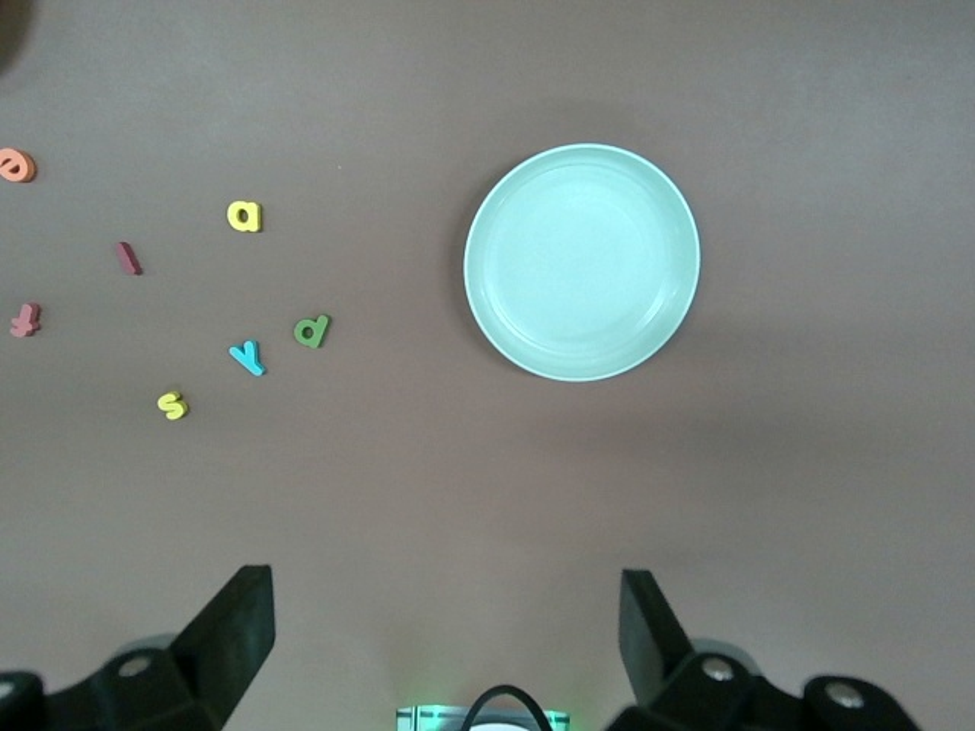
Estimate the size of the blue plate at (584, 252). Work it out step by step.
True size ≈ 19.7 cm
Opposite edges: (581, 145), (581, 379)
Size in the image = 379 − 145 = 234 px
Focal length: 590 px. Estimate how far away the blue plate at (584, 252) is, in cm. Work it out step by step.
Distance from the camera = focal length × true size ÷ size in the image = 590 × 19.7 ÷ 234 = 49.7 cm
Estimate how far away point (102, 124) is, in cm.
47.9
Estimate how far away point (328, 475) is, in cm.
57.9
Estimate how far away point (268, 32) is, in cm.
46.1
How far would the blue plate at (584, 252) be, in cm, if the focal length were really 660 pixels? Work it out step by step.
Distance from the camera = focal length × true size ÷ size in the image = 660 × 19.7 ÷ 234 = 55.6 cm
